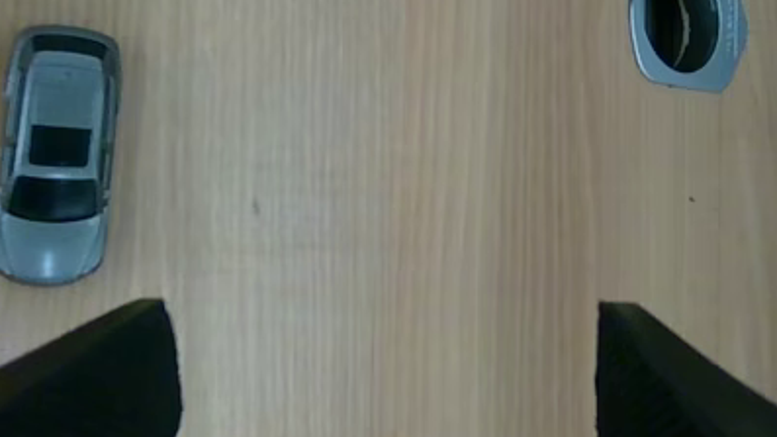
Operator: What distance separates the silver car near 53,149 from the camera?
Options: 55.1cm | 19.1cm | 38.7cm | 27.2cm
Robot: 19.1cm
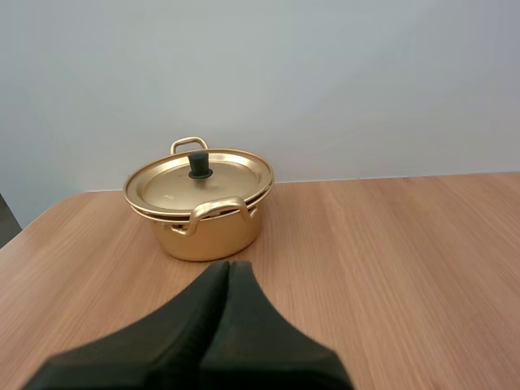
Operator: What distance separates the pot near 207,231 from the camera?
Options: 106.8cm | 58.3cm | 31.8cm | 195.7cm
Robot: 31.8cm
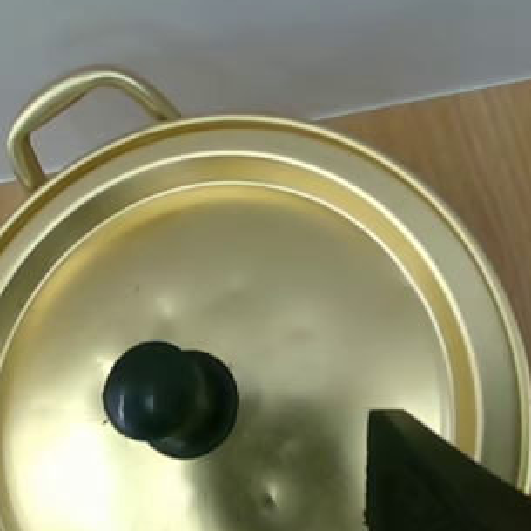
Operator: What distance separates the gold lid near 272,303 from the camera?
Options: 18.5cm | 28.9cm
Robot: 18.5cm
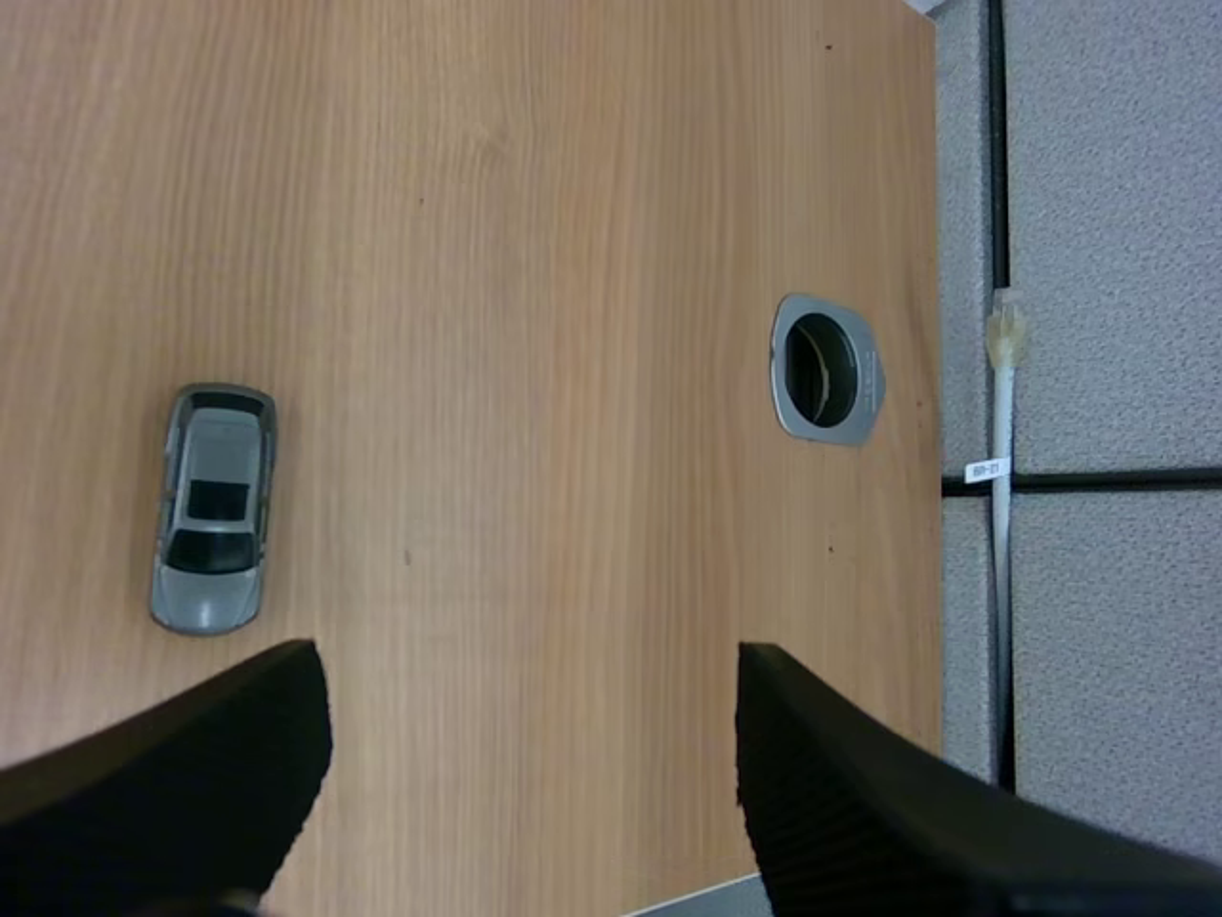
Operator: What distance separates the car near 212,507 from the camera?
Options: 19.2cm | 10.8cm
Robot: 19.2cm
